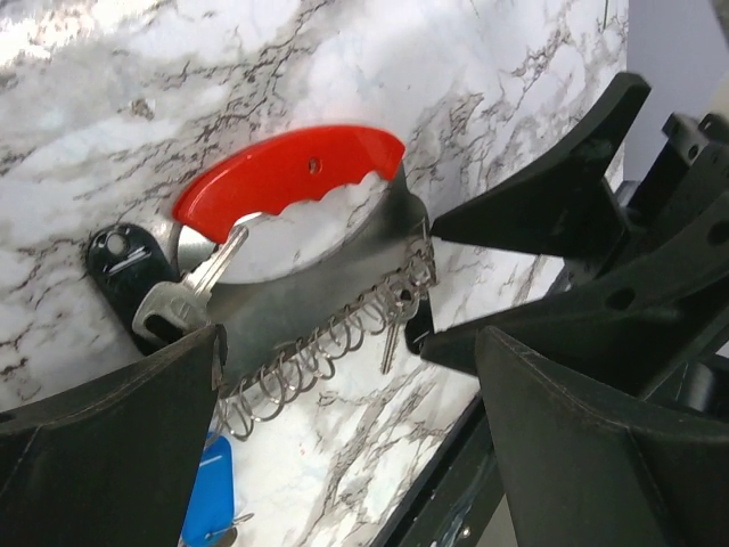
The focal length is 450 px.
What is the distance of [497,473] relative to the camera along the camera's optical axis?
41.3 cm

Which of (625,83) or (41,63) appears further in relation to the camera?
(625,83)

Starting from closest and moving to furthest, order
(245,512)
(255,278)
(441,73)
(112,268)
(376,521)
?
1. (112,268)
2. (255,278)
3. (245,512)
4. (441,73)
5. (376,521)

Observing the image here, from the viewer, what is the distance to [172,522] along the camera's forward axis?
11.0cm

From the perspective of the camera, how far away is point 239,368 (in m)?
0.179

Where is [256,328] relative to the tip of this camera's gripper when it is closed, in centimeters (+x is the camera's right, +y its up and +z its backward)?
(-3.9, -0.2, -3.3)

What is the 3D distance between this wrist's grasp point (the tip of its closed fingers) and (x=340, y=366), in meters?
0.083

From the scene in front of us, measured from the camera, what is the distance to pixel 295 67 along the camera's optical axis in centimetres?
17.4

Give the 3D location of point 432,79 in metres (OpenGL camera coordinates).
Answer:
(0.034, 0.106, -0.237)

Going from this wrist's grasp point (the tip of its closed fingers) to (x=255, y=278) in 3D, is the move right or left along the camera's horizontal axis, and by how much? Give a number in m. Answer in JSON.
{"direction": "left", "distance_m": 0.039}

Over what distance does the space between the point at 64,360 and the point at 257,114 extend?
10.5 centimetres

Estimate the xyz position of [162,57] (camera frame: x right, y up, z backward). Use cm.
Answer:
(-6.4, 6.9, -13.8)

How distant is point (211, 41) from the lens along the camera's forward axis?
0.148m

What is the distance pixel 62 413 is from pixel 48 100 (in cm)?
9.0

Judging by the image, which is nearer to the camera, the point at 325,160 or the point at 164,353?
the point at 164,353

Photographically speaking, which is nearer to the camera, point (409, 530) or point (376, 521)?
point (376, 521)

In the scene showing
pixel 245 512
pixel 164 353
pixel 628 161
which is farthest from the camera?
pixel 628 161

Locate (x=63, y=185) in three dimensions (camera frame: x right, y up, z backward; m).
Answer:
(-0.087, 0.027, -0.125)

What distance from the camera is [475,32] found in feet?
0.848

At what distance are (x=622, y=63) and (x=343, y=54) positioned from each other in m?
0.410

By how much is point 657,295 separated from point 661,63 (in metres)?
0.488

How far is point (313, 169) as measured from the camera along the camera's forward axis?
0.187m

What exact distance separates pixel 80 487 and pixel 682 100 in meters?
0.631

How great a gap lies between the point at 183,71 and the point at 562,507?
15.9 centimetres

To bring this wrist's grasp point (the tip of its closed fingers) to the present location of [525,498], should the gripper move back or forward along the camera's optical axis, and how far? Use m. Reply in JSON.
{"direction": "back", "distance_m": 0.046}

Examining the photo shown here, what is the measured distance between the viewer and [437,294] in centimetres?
28.2

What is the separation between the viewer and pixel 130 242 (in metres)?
0.140
